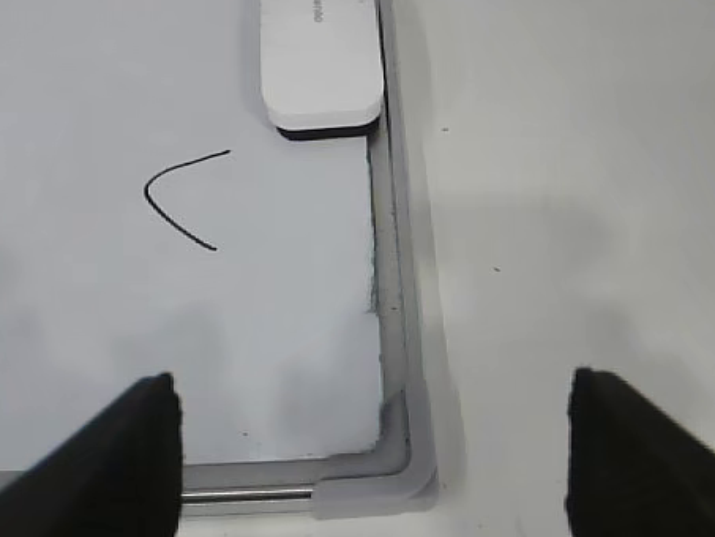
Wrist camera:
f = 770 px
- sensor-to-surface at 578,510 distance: 4.5 inches
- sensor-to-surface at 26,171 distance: 15.5 inches
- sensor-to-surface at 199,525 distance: 11.9 inches
